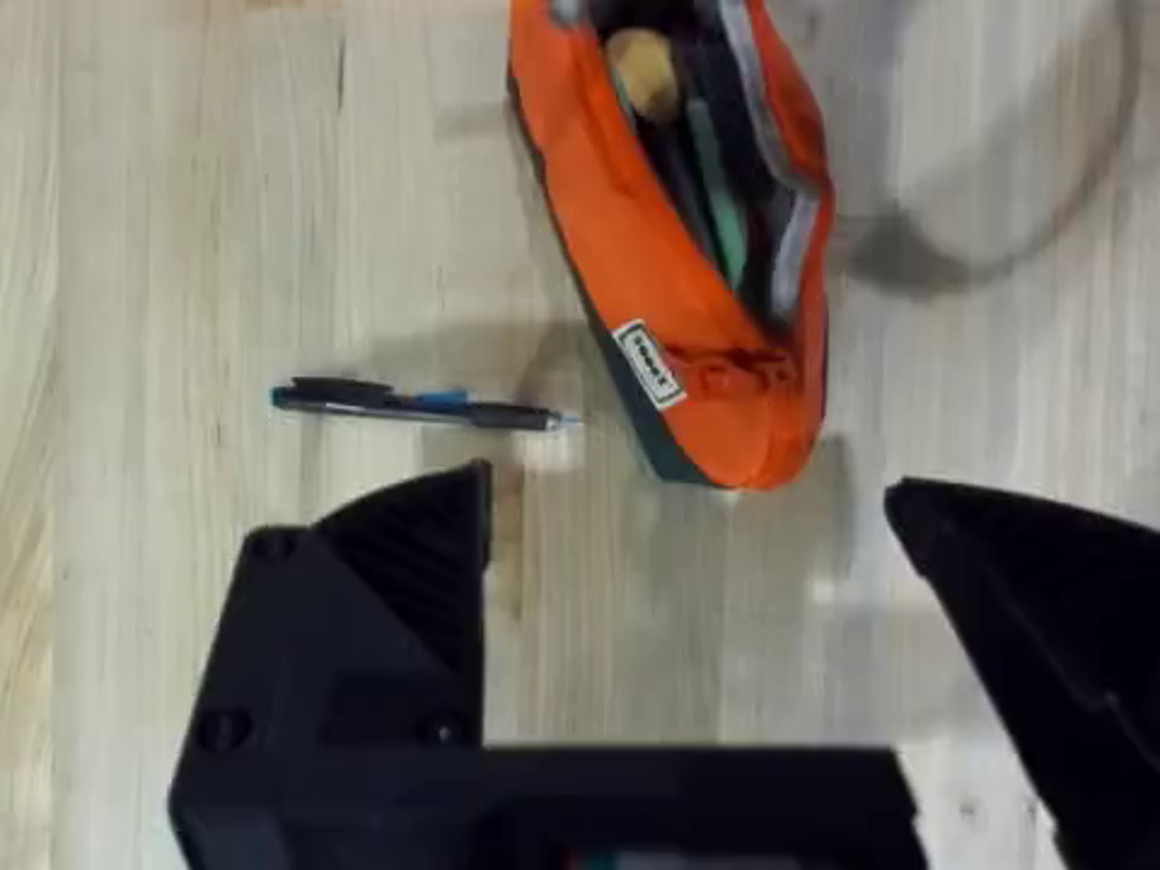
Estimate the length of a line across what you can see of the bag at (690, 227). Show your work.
Actual span ≈ 11.0 cm
Edges: (569, 268), (831, 181)
Apparent span = √((831 - 569)² + (268 - 181)²) = 276 px
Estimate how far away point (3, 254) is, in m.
0.427
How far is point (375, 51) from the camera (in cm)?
40.6
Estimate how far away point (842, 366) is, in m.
0.389
